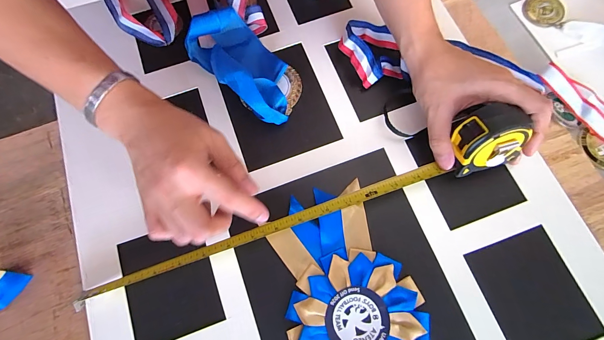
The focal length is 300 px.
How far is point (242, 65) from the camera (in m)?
0.315
